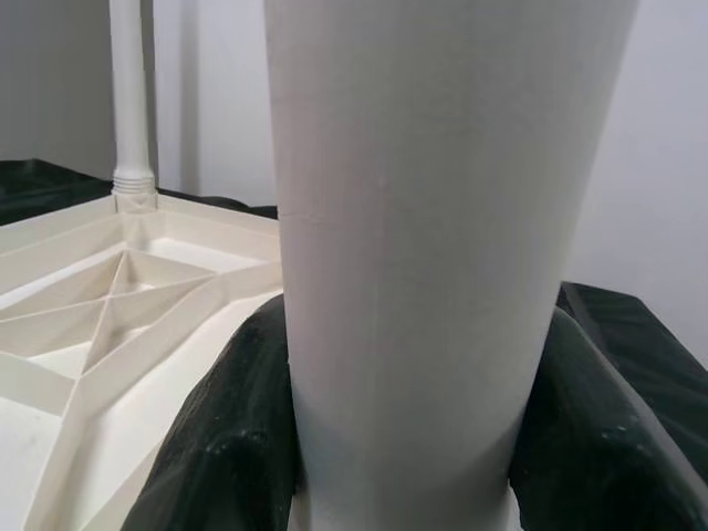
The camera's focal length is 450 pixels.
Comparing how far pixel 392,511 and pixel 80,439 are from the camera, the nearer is pixel 392,511.
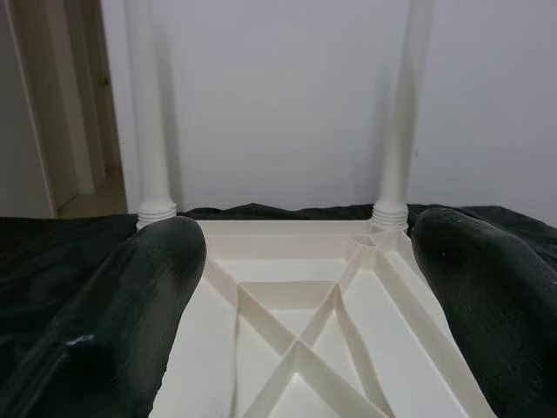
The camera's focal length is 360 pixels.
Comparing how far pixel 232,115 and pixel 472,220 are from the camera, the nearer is pixel 472,220.
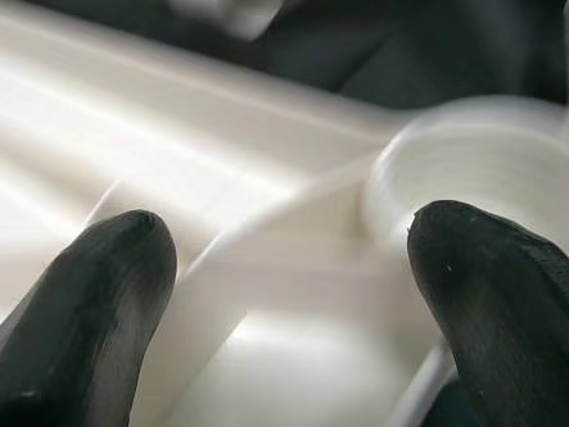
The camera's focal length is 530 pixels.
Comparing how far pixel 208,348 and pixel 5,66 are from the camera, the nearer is pixel 208,348.
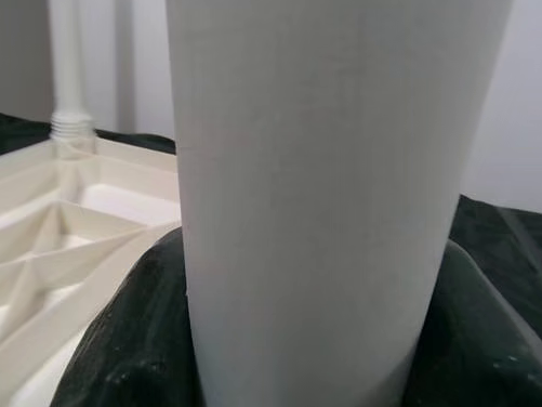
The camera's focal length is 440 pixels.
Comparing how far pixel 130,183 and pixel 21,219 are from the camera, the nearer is pixel 21,219.
